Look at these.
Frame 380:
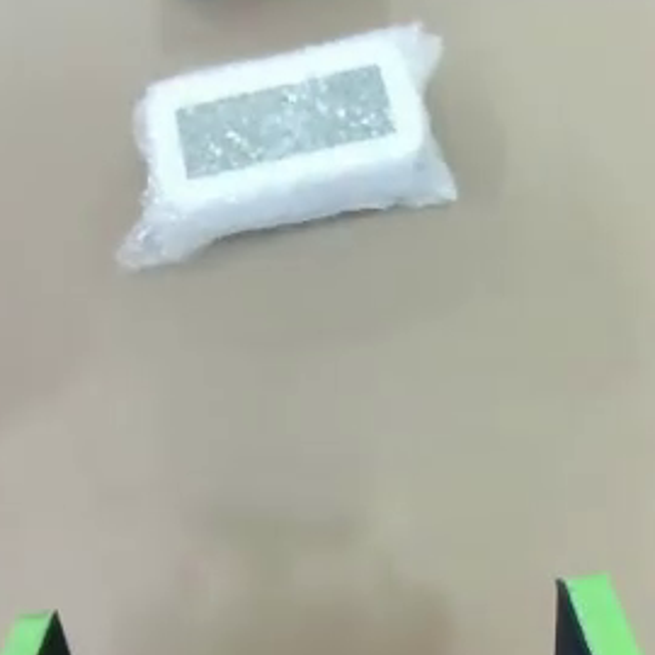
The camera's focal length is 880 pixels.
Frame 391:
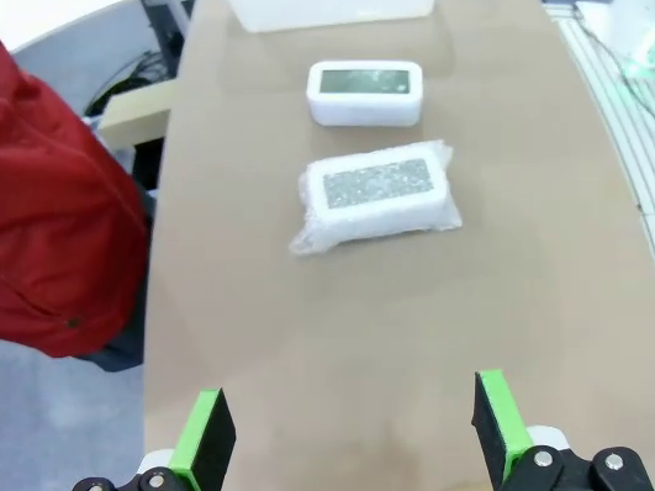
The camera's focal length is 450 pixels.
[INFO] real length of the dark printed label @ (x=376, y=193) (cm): 10.8
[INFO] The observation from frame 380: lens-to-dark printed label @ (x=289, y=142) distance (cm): 43.1
